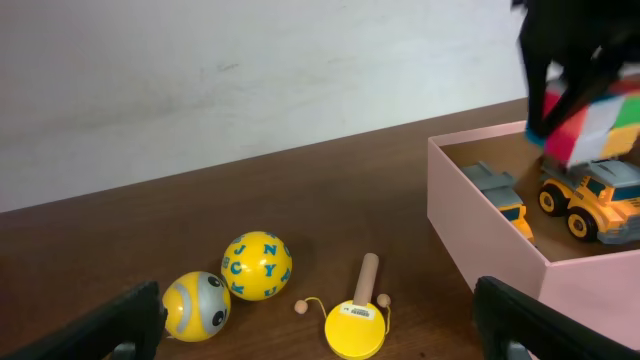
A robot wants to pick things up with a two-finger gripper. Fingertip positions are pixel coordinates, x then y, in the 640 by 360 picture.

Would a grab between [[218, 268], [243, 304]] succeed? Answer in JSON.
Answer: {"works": true}

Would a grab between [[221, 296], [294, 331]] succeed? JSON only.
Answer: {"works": false, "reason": "finger_hits_object"}

